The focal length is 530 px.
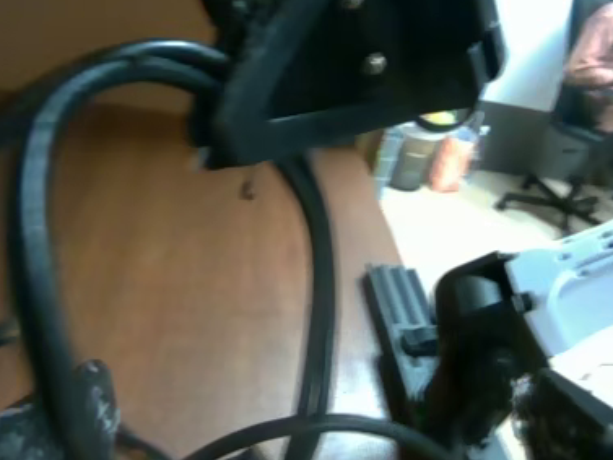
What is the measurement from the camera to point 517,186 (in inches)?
112.02

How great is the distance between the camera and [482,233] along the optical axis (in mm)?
2406

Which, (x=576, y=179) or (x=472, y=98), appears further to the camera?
(x=576, y=179)

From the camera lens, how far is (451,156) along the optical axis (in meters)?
2.56

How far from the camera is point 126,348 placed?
1.534ft

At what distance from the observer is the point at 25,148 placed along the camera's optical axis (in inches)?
3.41

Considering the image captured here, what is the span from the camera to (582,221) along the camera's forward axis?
2552mm

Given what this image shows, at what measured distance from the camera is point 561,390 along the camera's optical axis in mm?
83

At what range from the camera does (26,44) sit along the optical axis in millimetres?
762

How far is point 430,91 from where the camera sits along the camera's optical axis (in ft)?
0.58

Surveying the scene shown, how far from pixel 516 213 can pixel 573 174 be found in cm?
41.5

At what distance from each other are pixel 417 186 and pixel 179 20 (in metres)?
2.04

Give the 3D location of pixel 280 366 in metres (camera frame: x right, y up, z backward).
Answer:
(-0.023, -0.123, -0.485)

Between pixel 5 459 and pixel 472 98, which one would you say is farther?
pixel 472 98

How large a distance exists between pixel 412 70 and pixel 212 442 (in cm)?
33.8

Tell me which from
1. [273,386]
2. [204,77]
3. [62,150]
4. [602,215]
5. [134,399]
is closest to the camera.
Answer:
[204,77]

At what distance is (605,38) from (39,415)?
246.7 centimetres

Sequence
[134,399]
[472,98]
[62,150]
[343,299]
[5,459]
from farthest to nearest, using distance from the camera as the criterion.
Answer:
1. [62,150]
2. [343,299]
3. [134,399]
4. [472,98]
5. [5,459]

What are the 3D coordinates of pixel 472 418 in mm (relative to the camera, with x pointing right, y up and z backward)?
(125, -141, -396)

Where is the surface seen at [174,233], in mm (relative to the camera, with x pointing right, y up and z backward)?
(-148, -3, -605)

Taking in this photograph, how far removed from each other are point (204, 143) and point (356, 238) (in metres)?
0.55

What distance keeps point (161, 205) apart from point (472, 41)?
0.53 metres
